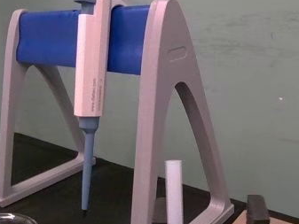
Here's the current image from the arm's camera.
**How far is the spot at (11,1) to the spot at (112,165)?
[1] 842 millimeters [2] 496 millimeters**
[1] 842 millimeters

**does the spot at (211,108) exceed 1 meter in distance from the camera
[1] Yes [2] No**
[2] No

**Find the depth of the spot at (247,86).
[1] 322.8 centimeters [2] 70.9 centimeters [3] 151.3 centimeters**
[2] 70.9 centimeters

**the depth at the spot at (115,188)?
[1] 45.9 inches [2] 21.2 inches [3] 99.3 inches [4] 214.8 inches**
[2] 21.2 inches

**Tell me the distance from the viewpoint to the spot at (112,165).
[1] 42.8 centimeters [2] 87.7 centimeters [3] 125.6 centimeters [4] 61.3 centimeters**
[4] 61.3 centimeters

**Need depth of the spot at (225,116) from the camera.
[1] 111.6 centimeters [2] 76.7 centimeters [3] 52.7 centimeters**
[2] 76.7 centimeters

